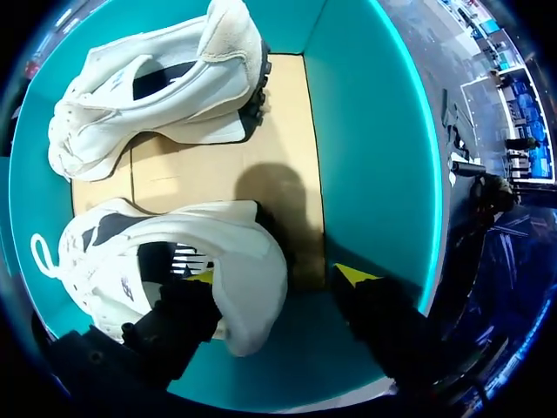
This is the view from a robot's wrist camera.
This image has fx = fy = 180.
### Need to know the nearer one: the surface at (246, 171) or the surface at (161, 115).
In this photo, of the surface at (246, 171) and the surface at (161, 115), the one closer to the camera is the surface at (161, 115).

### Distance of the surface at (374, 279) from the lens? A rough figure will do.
Measured from the camera, the surface at (374, 279) is 8 cm away.

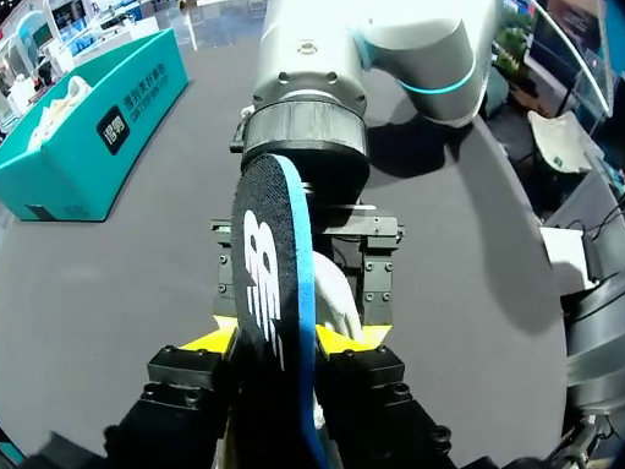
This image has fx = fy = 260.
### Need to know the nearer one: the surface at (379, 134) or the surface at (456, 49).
In this photo, of the surface at (379, 134) and the surface at (456, 49), the one closer to the camera is the surface at (456, 49).

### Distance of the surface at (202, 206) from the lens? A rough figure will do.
Measured from the camera, the surface at (202, 206) is 28 cm away.

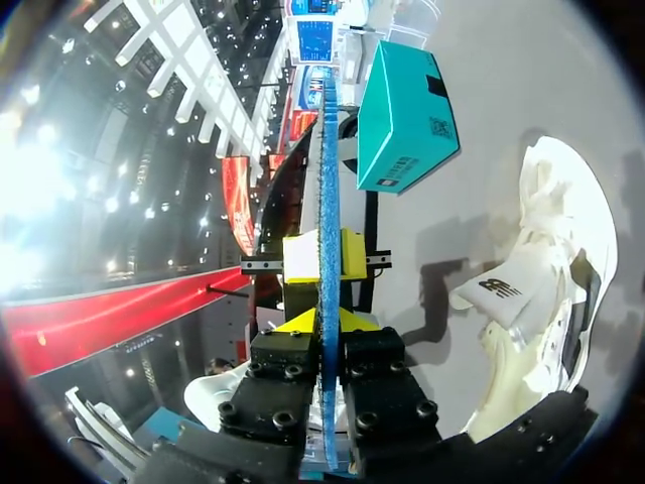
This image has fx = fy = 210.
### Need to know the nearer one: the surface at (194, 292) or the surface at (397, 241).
In this photo, of the surface at (194, 292) and the surface at (397, 241), the one closer to the camera is the surface at (397, 241).

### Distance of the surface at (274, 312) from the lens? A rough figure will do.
Measured from the camera, the surface at (274, 312) is 248 cm away.

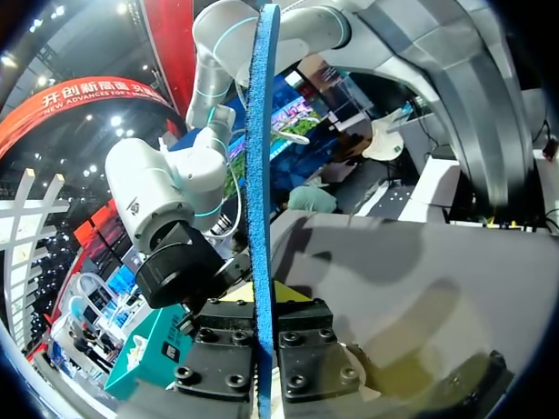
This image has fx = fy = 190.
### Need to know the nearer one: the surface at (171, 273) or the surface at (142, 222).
In this photo, of the surface at (171, 273) and the surface at (142, 222), the one closer to the camera is the surface at (171, 273).

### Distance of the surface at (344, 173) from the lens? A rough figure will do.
Measured from the camera, the surface at (344, 173) is 294 cm away.

